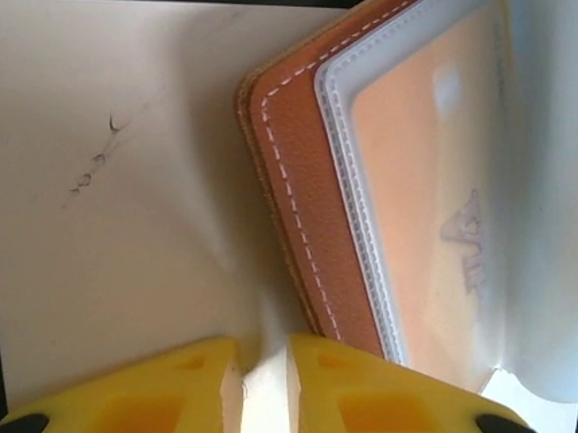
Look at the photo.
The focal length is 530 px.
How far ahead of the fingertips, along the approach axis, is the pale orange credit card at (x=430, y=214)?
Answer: roughly 0.5 inches
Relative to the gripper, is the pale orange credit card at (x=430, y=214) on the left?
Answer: no
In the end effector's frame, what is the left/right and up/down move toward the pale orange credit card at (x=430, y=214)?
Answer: right: 1.2 inches and up: 0.9 inches
